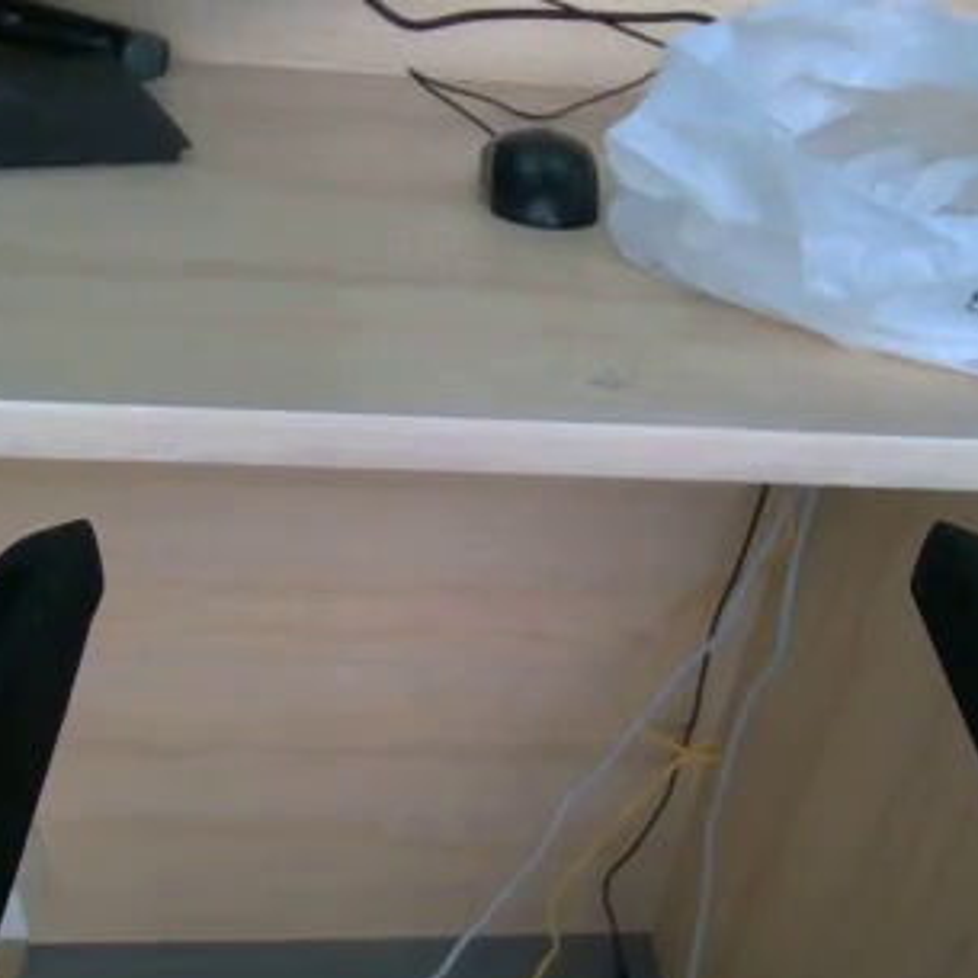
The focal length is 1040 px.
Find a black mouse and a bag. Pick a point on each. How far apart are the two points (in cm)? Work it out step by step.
Black mouse: at (543, 193), depth: about 45.8 cm
Bag: at (905, 149), depth: about 46.6 cm
Difference across the image: about 16.8 cm
Depth difference = 46.6 - 45.8 = 0.8 cm
Straight-line distance = sqrt(difference across the image^2 + depth difference^2) = sqrt(16.8^2 + 0.8^2) = 16.8 cm
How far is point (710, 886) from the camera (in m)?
1.05
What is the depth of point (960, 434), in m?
0.36
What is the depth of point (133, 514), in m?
0.84
